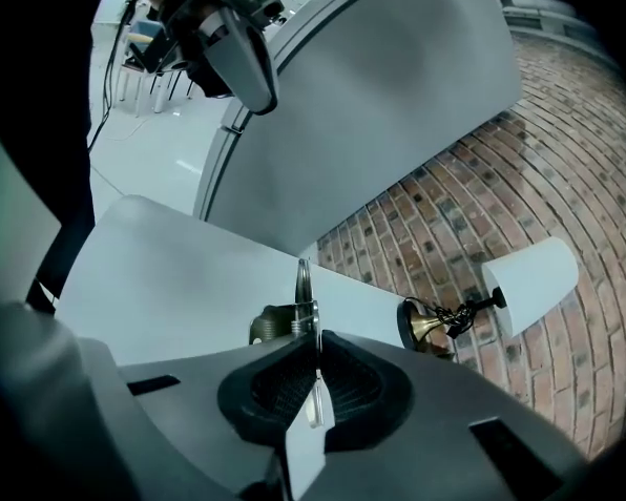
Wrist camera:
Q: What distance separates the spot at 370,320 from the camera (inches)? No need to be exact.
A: 10 in
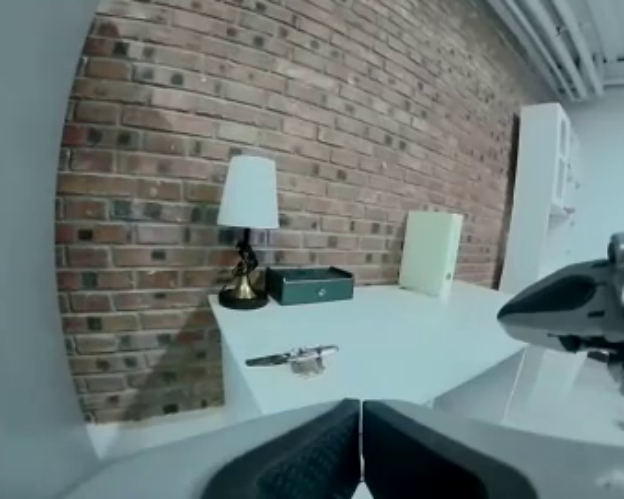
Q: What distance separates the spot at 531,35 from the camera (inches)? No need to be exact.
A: 55 in
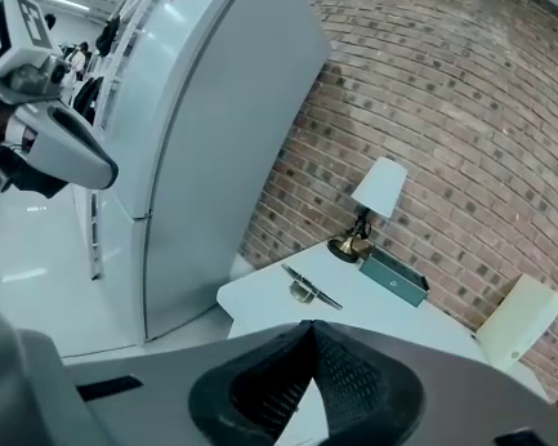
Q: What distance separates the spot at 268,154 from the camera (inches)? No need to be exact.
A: 32 in
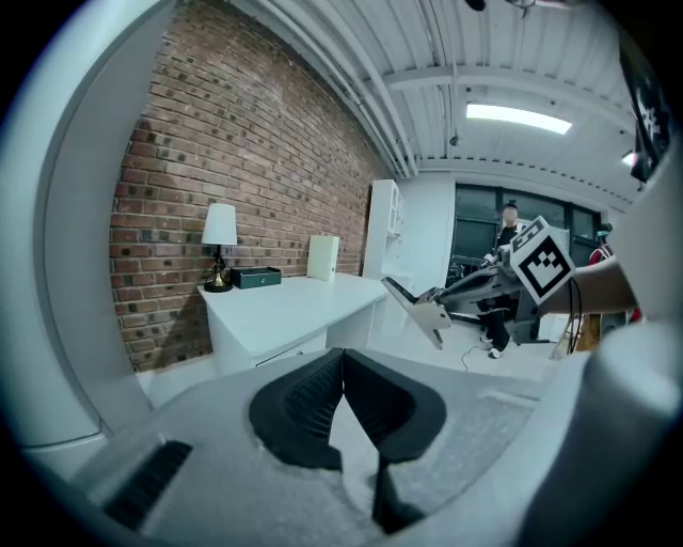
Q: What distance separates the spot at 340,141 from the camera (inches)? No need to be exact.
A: 53 in
